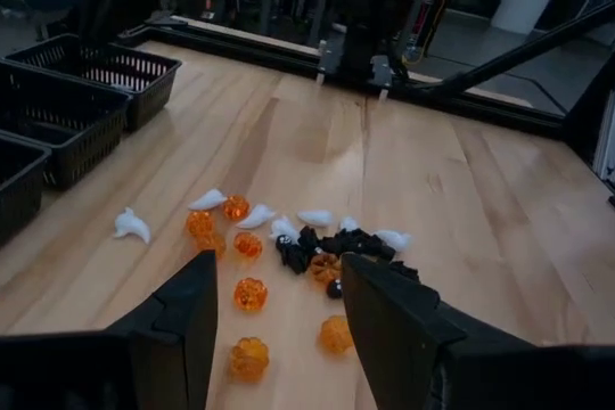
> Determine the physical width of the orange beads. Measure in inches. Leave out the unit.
0.9
